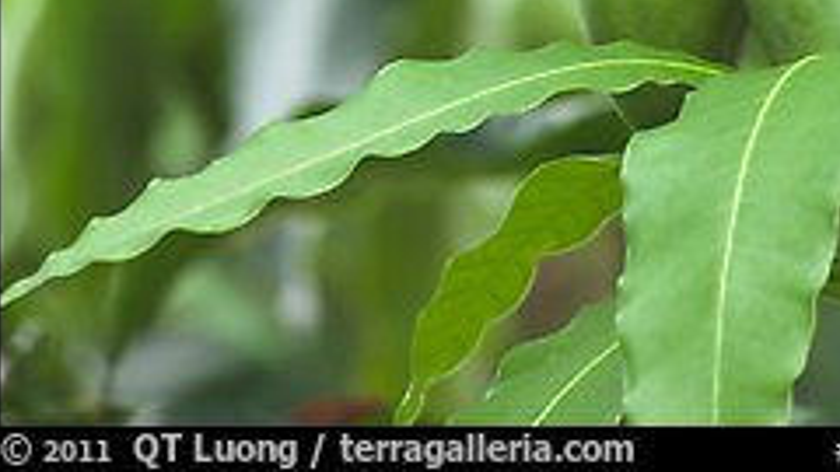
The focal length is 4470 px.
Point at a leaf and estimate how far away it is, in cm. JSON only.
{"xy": [355, 141], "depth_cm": 107.2}
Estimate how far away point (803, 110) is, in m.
1.027
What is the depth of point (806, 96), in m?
1.033
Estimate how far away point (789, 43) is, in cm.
107.8
